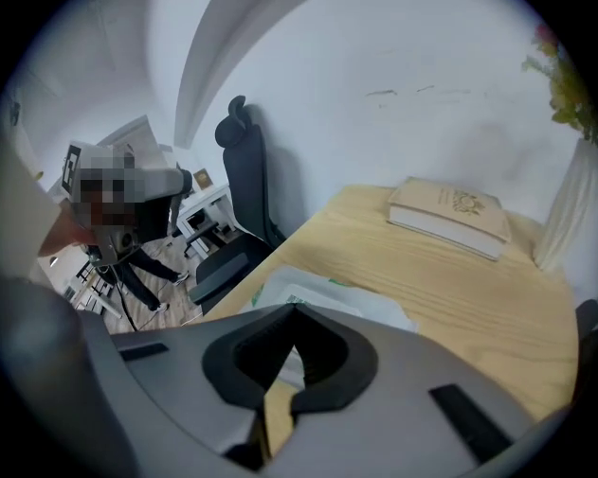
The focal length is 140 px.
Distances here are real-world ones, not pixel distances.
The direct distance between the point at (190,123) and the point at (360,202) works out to 173 cm.
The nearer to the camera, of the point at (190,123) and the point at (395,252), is the point at (395,252).
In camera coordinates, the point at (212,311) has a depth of 23 cm.
